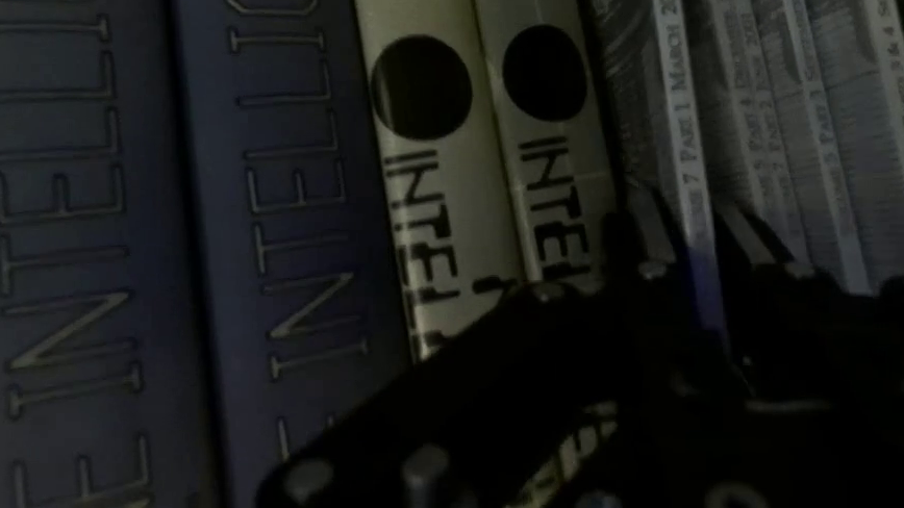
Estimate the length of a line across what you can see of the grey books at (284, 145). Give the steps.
True span ~ 3.5 cm
Edges: (192, 156), (374, 135)
Span in the image = sqrt((374 - 192)**2 + (156 - 135)**2) = 183 px
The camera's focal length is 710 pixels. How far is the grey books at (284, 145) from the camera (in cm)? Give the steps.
Distance = focal length * true span / span in the image = 710 * 3.5 / 183 = 13.6 cm
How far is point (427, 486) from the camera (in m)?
0.083
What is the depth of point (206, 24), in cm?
13.9
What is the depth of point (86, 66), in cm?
12.9
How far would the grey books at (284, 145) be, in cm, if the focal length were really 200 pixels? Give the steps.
Distance = focal length * true span / span in the image = 200 * 3.5 / 183 = 3.8 cm
